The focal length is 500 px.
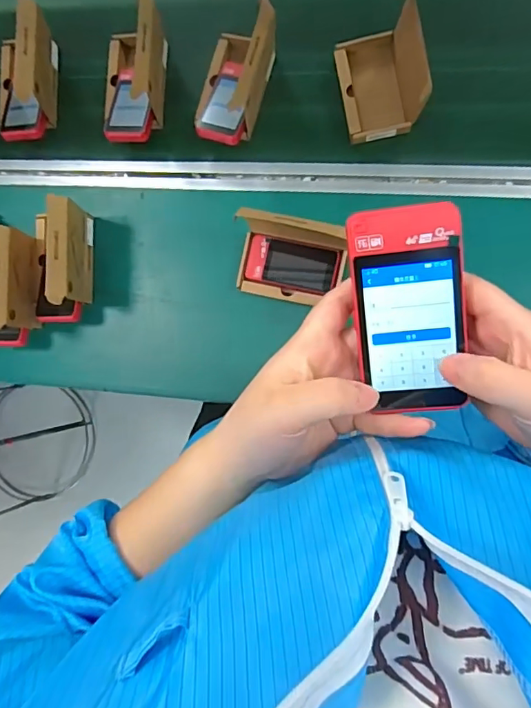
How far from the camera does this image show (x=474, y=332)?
0.30 m

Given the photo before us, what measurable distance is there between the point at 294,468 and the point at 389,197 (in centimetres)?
48.6

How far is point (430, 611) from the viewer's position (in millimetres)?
253

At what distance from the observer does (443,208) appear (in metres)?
0.27

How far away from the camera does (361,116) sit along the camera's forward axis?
0.69 metres

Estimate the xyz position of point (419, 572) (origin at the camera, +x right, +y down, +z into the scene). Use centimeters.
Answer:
(7.7, 10.9, 26.3)

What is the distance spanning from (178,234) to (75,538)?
469mm

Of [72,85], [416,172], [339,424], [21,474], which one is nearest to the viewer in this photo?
[339,424]

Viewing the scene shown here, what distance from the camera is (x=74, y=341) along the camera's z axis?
0.75m

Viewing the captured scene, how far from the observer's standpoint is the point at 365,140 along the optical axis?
674mm

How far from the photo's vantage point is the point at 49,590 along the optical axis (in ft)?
1.12

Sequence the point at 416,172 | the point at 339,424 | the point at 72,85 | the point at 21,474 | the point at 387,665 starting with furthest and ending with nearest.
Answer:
the point at 21,474 > the point at 72,85 > the point at 416,172 > the point at 339,424 > the point at 387,665

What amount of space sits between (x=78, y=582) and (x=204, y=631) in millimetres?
133

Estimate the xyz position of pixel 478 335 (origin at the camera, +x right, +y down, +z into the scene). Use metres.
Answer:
(0.126, -0.011, 0.298)

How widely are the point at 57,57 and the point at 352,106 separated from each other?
1.571 feet

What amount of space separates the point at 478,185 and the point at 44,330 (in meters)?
0.65

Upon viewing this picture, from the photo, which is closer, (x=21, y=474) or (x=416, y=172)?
(x=416, y=172)

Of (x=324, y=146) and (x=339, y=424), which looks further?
(x=324, y=146)

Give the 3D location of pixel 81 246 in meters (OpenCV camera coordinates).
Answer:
(-0.256, -0.151, 0.689)

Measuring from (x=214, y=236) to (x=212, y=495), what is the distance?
462 mm

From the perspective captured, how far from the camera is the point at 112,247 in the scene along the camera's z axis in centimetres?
73.9

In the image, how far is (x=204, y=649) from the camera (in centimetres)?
24.9
